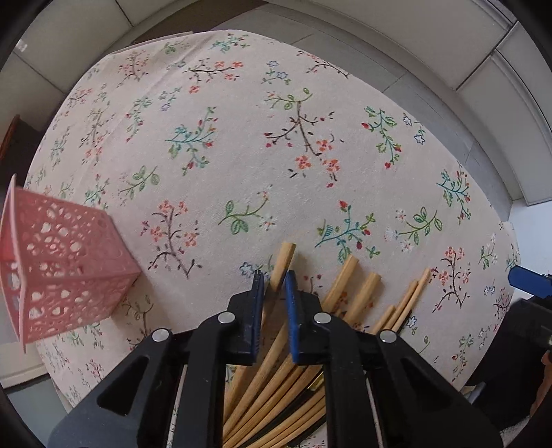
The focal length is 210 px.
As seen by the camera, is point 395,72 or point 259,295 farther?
point 395,72

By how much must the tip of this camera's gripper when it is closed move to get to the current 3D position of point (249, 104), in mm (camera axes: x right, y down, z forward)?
(-18, -121, 2)

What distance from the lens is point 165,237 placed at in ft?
0.399

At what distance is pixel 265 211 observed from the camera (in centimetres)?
12.0

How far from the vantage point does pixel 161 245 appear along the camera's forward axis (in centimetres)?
12.1

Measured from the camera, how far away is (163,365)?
4.9 cm

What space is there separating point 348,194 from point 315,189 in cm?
2.0

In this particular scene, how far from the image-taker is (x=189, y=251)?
11.9cm

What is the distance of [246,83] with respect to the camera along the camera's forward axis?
0.136 metres

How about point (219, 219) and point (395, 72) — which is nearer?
point (219, 219)

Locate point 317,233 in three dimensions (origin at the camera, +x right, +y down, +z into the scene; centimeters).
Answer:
(2.3, 0.4, 11.7)

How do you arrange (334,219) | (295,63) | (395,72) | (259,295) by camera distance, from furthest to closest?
(395,72) > (295,63) > (334,219) > (259,295)

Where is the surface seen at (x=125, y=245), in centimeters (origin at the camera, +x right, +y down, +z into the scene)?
(-10.7, 1.4, 12.3)

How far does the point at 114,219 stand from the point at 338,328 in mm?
162

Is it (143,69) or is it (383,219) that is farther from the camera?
(143,69)

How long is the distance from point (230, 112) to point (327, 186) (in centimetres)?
8.5

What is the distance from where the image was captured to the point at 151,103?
14.1 centimetres

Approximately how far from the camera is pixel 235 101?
13.4 centimetres

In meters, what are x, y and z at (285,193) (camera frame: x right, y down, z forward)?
(0.005, -0.018, 0.121)

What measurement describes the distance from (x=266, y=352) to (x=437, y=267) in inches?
4.87

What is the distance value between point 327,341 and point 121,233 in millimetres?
146

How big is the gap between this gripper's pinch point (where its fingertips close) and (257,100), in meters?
0.125

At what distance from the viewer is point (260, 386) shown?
0.098 metres

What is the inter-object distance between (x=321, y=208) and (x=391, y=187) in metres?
0.049

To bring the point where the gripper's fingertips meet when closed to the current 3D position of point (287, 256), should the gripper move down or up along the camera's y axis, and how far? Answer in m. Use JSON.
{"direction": "up", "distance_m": 0.018}

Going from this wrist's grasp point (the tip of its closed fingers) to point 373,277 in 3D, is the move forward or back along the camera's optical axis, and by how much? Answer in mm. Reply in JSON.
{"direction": "back", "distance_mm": 23}

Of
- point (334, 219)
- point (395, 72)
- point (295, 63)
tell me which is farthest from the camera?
point (395, 72)
